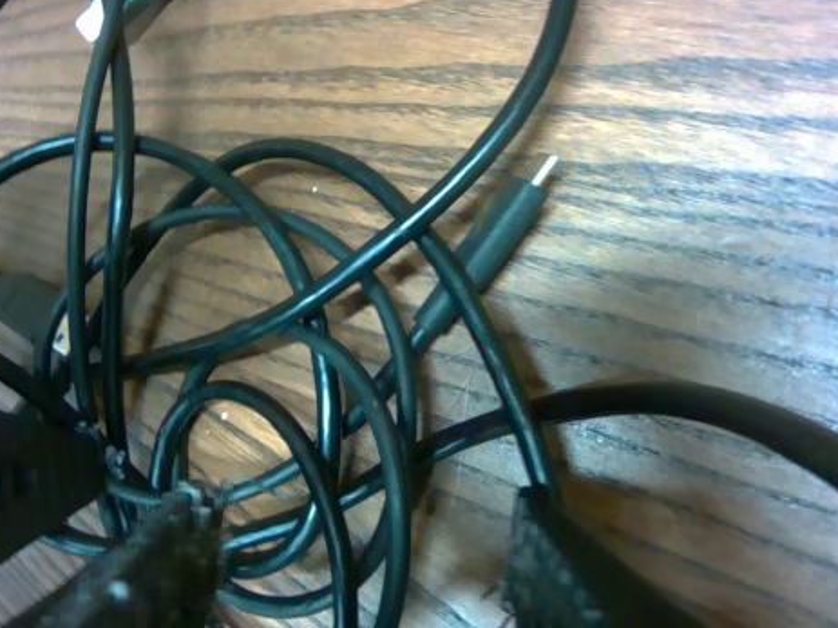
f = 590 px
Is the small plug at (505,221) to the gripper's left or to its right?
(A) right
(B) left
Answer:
(A) right
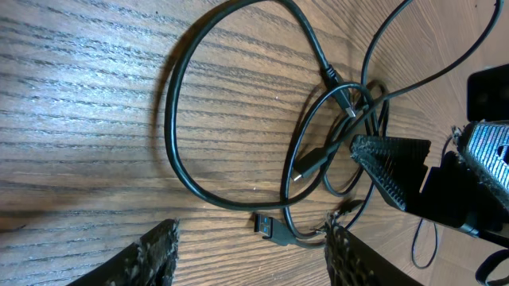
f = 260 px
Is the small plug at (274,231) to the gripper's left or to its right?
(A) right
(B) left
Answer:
(A) right
